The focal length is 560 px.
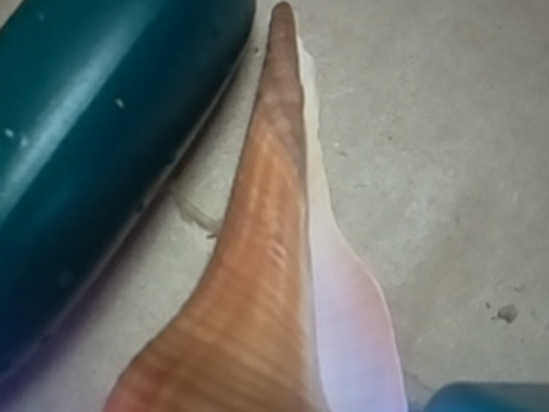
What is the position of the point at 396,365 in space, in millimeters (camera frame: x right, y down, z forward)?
(15, 20, 72)

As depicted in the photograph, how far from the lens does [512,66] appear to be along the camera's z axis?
0.270 ft

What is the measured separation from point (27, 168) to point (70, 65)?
0.042 feet

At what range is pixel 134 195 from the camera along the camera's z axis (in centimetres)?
6.6

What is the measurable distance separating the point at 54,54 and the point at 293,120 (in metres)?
0.032

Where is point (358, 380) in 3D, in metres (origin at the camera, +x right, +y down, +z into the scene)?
(0.011, 0.022, 0.071)

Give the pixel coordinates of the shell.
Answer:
(233, 409)

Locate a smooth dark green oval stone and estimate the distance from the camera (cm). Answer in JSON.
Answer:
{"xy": [48, 147], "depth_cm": 5.8}

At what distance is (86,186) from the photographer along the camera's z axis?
0.198 feet

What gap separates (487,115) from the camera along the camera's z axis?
0.081 metres

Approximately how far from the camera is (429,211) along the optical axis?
0.077m

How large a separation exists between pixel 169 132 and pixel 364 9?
35 mm

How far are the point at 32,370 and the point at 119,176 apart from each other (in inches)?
1.19

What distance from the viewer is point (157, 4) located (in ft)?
0.215

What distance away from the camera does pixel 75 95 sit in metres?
0.060

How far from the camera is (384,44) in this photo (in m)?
0.083
